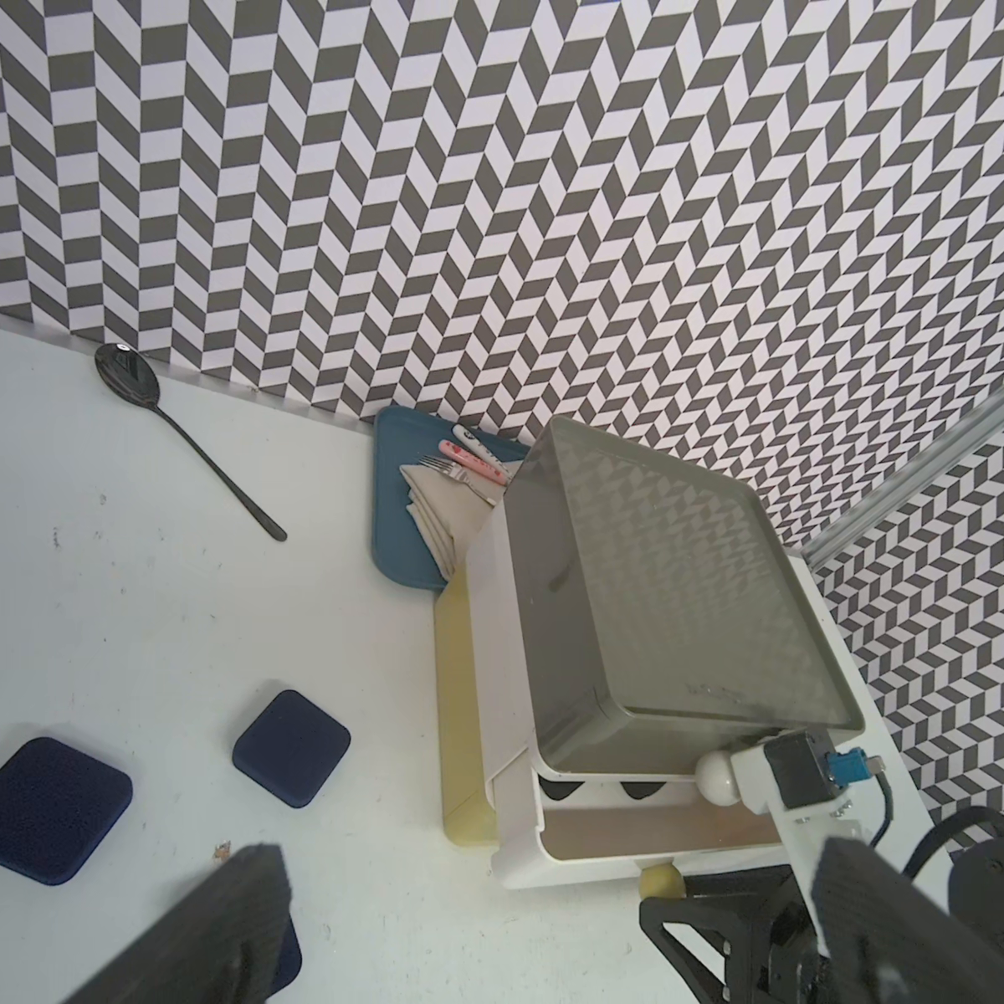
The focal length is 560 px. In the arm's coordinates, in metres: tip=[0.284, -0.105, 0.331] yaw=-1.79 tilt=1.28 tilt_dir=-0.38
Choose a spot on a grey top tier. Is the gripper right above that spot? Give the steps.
Grey top tier: at (679, 657)
Where the gripper would land: below the image
Gap right in the image: about 0.156 m
Gap up in the image: about 0.145 m
Image right, in the arm's axes = (cos(yaw), sin(yaw)) = (cos(-1.79), sin(-1.79)) = (-0.217, -0.976)
Image up, in the arm's axes = (-sin(yaw), cos(yaw)) = (0.976, -0.217)
Move = gap right * image right + gap up * image up = 0.156 * (-0.217, -0.976) + 0.145 * (0.976, -0.217) = (0.108, -0.184) m
Goal = tip + move = (0.284, -0.105) + (0.108, -0.184) = (0.392, -0.289) m
Distance to move = sqrt(0.108^2 + (-0.184)^2) = 0.213 m
Lined up (within 0.02 m)? 0.213 >= 0.02, so no
